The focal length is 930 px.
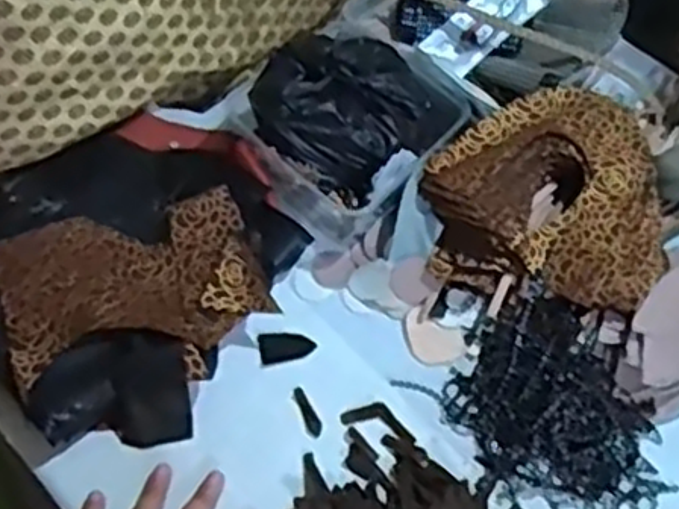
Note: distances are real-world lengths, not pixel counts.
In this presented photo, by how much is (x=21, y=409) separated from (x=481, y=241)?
355 millimetres

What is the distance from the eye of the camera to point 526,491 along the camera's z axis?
0.673 m

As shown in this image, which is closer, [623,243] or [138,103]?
[623,243]

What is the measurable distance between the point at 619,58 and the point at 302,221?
0.395 meters

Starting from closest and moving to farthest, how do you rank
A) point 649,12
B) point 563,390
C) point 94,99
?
point 563,390, point 94,99, point 649,12

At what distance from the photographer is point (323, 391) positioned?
70.8 cm

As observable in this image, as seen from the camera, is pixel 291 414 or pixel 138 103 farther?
pixel 138 103

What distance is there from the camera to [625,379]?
2.299ft

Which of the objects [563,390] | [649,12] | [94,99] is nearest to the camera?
[563,390]

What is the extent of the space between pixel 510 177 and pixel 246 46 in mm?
291

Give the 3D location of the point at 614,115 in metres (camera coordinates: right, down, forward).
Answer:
(0.231, -0.116, 0.766)

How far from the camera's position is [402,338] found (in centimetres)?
73.9

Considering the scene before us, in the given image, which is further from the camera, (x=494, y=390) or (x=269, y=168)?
(x=269, y=168)

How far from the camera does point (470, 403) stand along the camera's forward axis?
2.299 ft

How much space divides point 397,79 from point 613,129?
0.606 ft

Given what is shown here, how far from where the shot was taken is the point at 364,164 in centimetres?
75.3

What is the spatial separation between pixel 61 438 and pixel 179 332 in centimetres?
10.6

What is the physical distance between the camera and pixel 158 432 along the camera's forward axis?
67.3cm

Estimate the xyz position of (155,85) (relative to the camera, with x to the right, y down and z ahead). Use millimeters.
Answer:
(-161, -148, 807)

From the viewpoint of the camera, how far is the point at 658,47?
1201mm

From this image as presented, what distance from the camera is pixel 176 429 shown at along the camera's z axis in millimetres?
676

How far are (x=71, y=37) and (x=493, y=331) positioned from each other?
0.395m

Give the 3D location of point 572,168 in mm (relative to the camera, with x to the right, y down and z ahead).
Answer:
(192, -71, 757)
